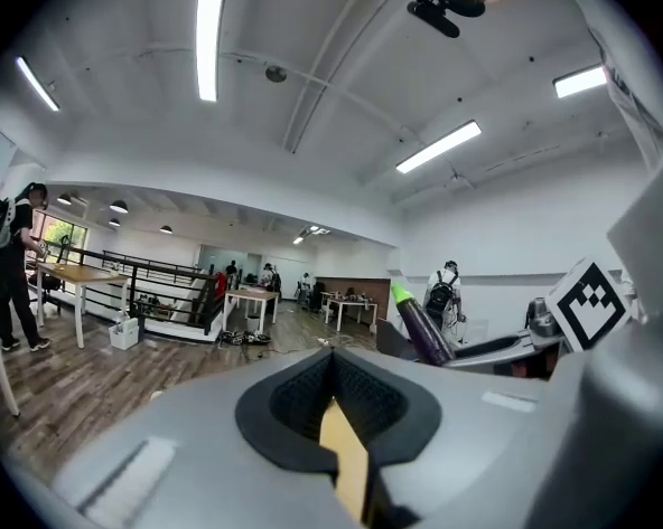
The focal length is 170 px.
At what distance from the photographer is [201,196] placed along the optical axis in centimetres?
213.8

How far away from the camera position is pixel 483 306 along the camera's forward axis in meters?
2.313

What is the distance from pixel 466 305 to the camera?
2.585 metres

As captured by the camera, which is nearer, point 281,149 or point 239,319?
point 281,149

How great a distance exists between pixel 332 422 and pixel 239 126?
12.970 ft

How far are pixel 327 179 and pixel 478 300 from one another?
12.066 feet

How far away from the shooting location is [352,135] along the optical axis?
2.456 meters

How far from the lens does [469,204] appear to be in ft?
8.596

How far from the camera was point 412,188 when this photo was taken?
3.418 metres

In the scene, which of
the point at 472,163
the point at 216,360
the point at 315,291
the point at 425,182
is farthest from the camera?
the point at 315,291

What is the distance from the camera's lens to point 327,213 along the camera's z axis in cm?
311.9

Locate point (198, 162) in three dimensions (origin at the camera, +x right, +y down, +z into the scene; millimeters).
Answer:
(-2186, -1681, 2114)

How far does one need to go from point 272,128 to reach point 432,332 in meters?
3.577

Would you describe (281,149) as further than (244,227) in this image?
No

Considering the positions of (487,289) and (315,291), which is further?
(315,291)

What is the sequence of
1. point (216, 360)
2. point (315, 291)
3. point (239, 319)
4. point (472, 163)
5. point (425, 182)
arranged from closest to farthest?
point (216, 360) < point (472, 163) < point (425, 182) < point (239, 319) < point (315, 291)

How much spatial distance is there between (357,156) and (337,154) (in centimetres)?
39.2

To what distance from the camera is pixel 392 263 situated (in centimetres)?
399.7

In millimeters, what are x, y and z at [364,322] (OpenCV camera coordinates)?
(1037, 1840, 5090)

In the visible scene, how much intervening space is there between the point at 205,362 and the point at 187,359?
0.759ft

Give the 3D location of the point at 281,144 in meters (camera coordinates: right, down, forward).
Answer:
(-0.953, -2.285, 2.762)

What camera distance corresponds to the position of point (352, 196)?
11.249 ft

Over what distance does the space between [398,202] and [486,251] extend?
7.386ft
